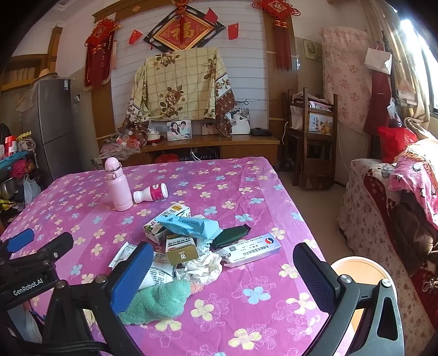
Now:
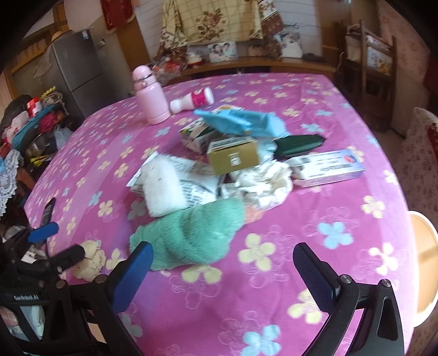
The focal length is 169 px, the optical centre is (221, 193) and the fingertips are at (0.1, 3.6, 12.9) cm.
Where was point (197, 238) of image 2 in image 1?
[164, 302]
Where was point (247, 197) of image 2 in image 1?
[193, 277]
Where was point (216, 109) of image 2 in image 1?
[170, 208]
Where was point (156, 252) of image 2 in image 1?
[138, 312]
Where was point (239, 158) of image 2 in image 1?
[185, 255]
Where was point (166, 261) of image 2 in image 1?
[144, 317]
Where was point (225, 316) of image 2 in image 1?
[188, 349]
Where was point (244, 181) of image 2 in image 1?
[190, 267]
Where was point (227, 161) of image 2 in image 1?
[178, 256]
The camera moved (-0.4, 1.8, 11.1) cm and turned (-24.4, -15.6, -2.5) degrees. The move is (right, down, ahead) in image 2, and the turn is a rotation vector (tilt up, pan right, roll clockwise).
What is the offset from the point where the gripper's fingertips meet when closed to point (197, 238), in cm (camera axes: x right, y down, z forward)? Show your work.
In image 1: (164, 302)
Lens distortion: too large to triangulate
Estimated depth ~ 13.2 cm
Right of the camera ~ -2.0 cm
Down from the camera ~ 3.6 cm
Offset = (right, down, depth) - fingertips = (-2.0, 3.6, 13.2) - (0.1, 3.6, 12.9) = (-2.1, 0.0, 0.3) cm
If I closed now, would that point be between the fingertips? maybe
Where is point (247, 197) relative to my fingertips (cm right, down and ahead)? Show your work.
In image 1: (193, 277)
Lens distortion: too large to triangulate
Estimated depth ~ 18.6 cm
Right of the camera = (x - centre x) * depth / focal length = (247 - 221) * 18.6 / 169 = 2.9 cm
Down from the camera = (y - centre y) * depth / focal length = (197 - 193) * 18.6 / 169 = 0.4 cm
Offset = (right, down, depth) - fingertips = (2.9, 0.4, 18.6) - (0.1, 3.6, 12.9) = (2.8, -3.2, 5.7) cm
If I closed now, would that point be between the fingertips? no
